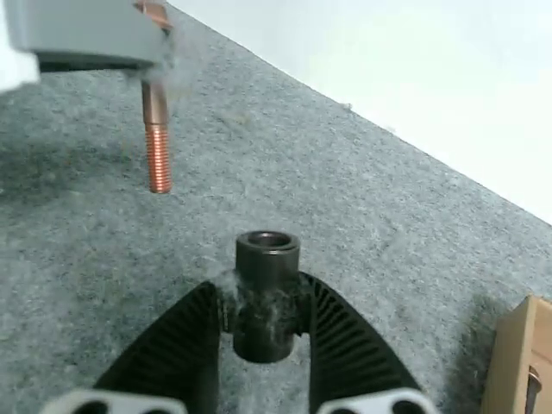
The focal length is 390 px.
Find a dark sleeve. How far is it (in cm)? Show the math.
Position in the image: (266, 289)
Opposite edges: (255, 231), (274, 361)
Size in pixels = √((274 - 255)² + (361 - 231)²) = 131 px
Physical size ≈ 3.8 cm
Distance = focal length · physical size / size in pixels = 390 · 3.8 / 131 = 11.3 cm
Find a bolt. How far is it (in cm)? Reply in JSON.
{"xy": [156, 139], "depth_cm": 16.3}
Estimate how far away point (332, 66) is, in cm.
48.9
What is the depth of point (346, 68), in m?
0.479
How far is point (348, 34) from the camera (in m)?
0.460
